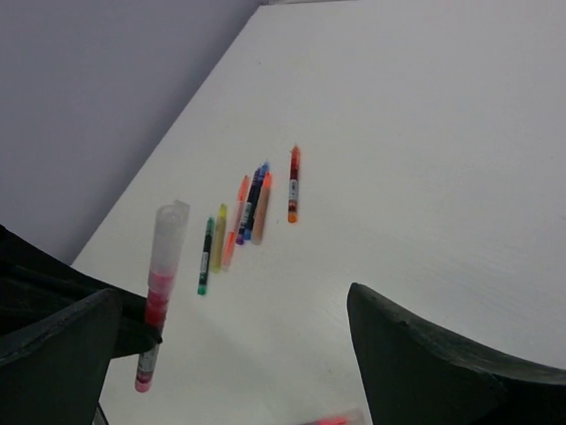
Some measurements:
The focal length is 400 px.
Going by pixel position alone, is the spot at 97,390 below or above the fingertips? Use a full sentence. The spot at 97,390 appears below the fingertips in the photo.
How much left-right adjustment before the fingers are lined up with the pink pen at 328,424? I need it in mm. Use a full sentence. The TCP must translate sideways to align with the pink pen at 328,424, by 76 millimetres to the right.
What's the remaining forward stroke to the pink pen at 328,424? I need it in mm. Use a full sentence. Projected onto the approach axis, the distance from the fingertips to the pink pen at 328,424 comes to 17 millimetres.
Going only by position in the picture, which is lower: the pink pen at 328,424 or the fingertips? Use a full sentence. The pink pen at 328,424 is lower in the picture.
